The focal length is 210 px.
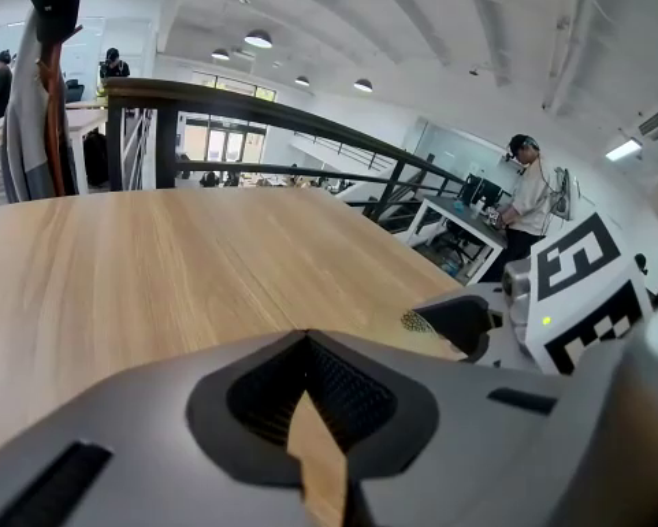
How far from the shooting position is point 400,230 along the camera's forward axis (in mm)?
2222

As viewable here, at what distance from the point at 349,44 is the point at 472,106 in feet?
11.315

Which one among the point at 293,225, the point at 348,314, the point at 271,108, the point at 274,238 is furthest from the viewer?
the point at 271,108

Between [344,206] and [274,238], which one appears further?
[344,206]

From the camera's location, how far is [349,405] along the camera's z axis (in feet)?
0.249

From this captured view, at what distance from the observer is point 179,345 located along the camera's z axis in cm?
19.2

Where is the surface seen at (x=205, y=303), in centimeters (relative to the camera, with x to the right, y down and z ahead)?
(-16.0, 5.7, 24.5)

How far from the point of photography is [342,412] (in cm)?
8.0

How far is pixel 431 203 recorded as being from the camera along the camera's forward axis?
5.297 ft

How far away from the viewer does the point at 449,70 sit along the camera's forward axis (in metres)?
3.372

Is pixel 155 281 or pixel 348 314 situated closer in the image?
pixel 155 281

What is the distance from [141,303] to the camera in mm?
199

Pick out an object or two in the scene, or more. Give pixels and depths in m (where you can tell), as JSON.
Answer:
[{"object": "dark railing", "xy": [279, 111], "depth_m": 0.560}, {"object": "coat stand", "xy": [52, 65]}]

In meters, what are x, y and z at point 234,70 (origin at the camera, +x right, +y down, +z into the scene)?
(-2.519, -5.313, 3.830)

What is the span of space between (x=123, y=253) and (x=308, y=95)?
25.335ft

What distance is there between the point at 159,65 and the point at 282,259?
6.561 m

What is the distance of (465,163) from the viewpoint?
4612 millimetres

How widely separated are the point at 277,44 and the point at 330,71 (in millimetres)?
1888
